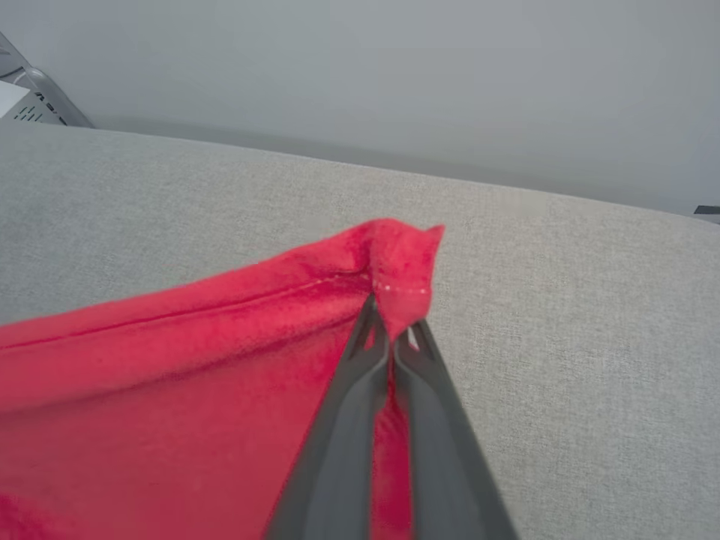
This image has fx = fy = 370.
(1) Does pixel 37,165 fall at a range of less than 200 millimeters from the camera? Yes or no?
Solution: no
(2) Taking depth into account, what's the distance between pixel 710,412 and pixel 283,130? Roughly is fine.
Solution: 601 millimeters or so.
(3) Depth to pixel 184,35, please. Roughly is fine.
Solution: About 483 millimeters from the camera.
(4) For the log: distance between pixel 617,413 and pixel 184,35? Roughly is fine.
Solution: That's roughly 622 millimeters.
